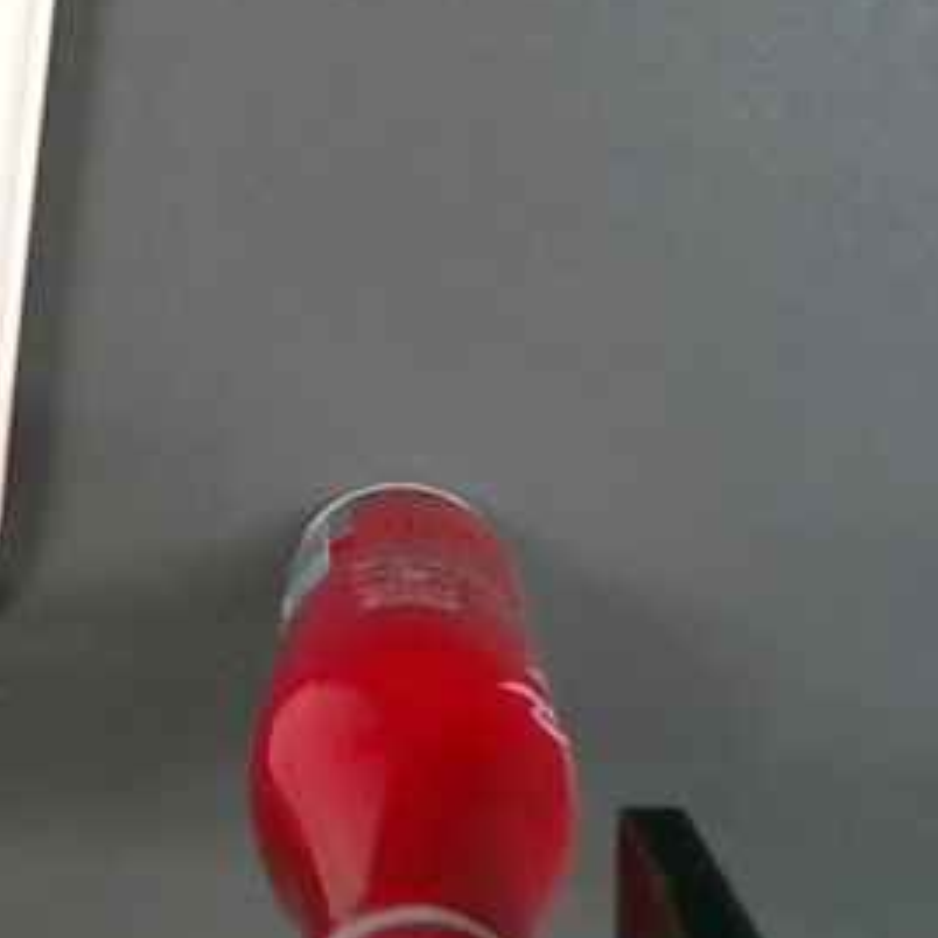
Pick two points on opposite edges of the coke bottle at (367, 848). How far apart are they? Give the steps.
True size ≈ 4.4 cm
Endpoints: (257, 848), (568, 848)
Apparent size = 568 - 257 = 311 px
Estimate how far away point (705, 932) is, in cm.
11.1
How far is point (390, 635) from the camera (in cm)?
21.3
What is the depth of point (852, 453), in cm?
31.4
